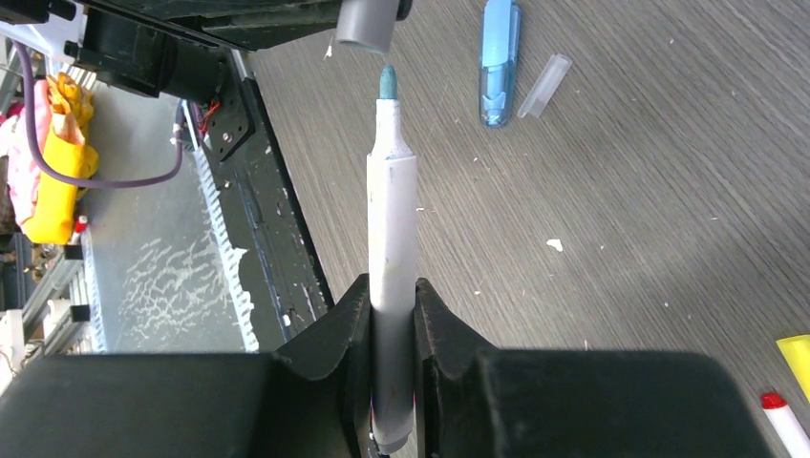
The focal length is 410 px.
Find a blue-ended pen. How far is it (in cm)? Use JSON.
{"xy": [499, 50], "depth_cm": 27.6}
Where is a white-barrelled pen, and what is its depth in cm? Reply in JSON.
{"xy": [392, 159], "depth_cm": 9.9}
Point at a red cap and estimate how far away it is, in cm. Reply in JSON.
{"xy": [772, 400], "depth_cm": 19.1}
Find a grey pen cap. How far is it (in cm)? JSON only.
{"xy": [367, 18], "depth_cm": 8.7}
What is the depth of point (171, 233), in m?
0.539
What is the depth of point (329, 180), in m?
0.381
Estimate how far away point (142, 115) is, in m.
0.621
